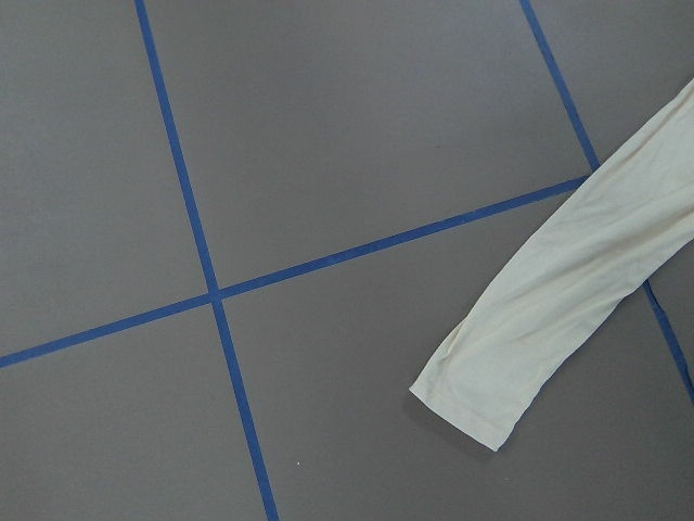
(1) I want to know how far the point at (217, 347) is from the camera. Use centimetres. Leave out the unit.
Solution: 48.0
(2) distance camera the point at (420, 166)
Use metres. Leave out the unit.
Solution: 0.509
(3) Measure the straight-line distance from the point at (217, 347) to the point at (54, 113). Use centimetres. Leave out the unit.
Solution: 30.6
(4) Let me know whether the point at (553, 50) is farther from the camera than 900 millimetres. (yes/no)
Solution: no
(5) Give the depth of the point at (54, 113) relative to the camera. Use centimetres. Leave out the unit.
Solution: 53.0
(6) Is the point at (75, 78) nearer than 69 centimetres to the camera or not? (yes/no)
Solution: yes
